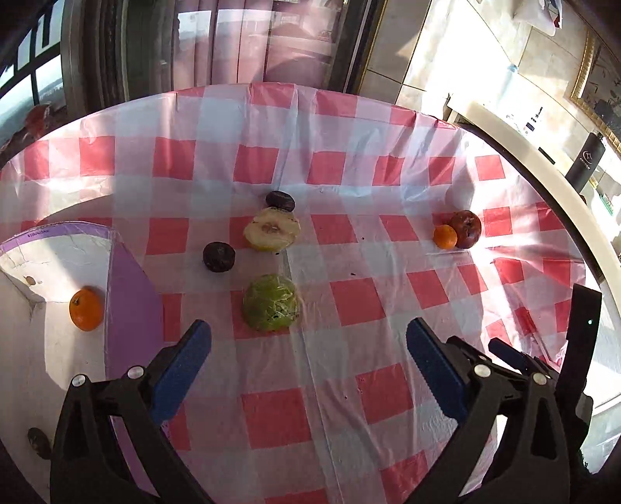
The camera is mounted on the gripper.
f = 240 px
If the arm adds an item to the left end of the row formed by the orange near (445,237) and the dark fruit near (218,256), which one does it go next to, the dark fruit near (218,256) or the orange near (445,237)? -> the dark fruit
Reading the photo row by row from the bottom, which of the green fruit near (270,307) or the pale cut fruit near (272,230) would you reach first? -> the green fruit
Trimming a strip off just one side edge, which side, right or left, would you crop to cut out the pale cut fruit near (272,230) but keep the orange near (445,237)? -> left
